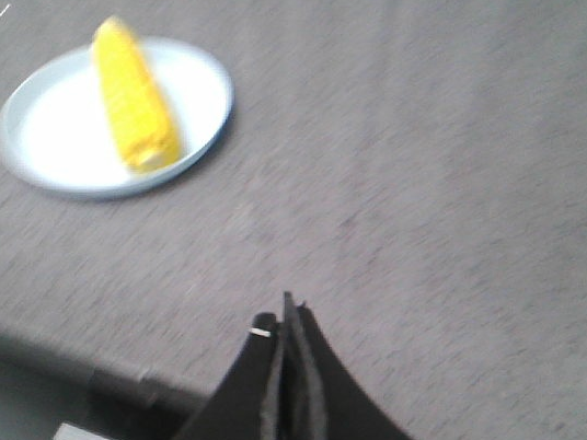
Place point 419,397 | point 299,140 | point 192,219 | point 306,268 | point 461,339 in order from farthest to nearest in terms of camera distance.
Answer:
1. point 299,140
2. point 192,219
3. point 306,268
4. point 461,339
5. point 419,397

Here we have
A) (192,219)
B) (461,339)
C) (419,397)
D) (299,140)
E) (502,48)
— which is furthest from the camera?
(502,48)

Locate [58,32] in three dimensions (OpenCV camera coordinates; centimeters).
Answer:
(-24.3, -19.4, 55.0)

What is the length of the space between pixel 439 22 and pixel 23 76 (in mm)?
425

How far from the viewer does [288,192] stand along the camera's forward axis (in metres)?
0.415

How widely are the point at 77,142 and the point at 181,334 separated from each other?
20.0cm

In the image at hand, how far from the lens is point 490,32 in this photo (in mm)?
570

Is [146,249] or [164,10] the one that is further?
[164,10]

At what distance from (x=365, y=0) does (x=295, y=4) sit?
0.261 ft

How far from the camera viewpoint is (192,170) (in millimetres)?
427

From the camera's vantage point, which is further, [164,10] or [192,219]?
[164,10]

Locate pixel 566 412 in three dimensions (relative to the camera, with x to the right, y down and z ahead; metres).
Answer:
(0.152, 0.107, 0.312)

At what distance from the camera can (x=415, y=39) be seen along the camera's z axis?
558 mm

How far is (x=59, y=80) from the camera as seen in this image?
0.485 meters

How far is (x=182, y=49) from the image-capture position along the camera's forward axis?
503 mm

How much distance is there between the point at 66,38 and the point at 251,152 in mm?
255

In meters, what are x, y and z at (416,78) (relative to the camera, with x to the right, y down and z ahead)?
(0.117, -0.135, 0.515)

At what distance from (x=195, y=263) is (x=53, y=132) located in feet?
0.601

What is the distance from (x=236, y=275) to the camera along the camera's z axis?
36.4cm

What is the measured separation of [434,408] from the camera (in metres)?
0.311

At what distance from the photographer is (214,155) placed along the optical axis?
0.439 metres

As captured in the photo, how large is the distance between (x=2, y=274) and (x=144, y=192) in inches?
4.38

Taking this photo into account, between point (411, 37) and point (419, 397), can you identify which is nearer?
point (419, 397)
